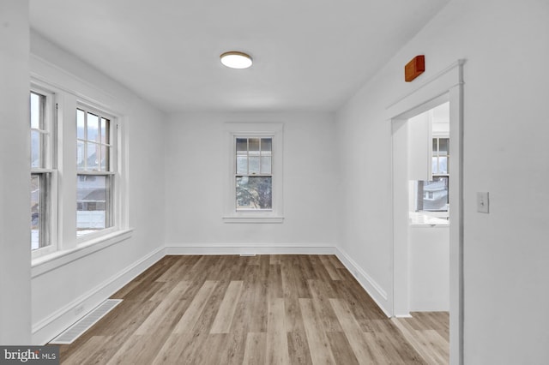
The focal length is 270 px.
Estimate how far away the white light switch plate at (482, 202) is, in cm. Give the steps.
Endpoints: (483, 191), (483, 213)
Actual span ≈ 12.3 cm
Span in pixels = 213 − 191 = 22 px
Depth = focal length × actual span / span in pixels = 270 × 12.3 / 22 = 151.0 cm
